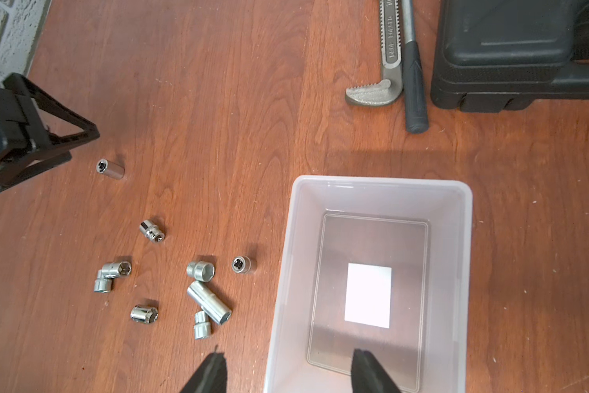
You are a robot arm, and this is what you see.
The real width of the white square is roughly 3.7 cm.
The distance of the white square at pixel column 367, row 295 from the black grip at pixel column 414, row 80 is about 18.5 cm.
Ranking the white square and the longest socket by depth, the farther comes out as the longest socket.
